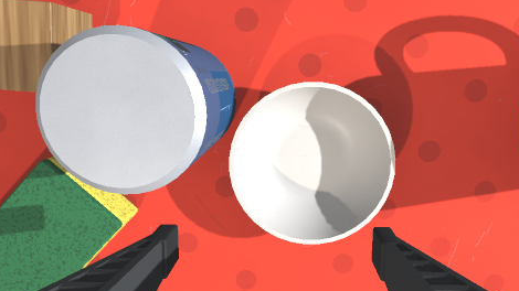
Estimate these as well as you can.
Lining up the fingers on the bowl at x=311, y=162 means moving them 2 centimetres right and 0 centimetres up.
Measured from the fingertips in the gripper frame, the cube at x=12, y=39 lies 15 centimetres left, 8 centimetres up and 9 centimetres forward.
I need to move sideways to line up with the sponge at x=42, y=234, and the move is 15 centimetres left.
The sideways correction needed to align the end effector with the can at x=131, y=107 is 6 centimetres left.
In gripper coordinates, the offset from the fingertips to point x=226, y=250 is 4 centimetres left, 6 centimetres down and 14 centimetres forward.
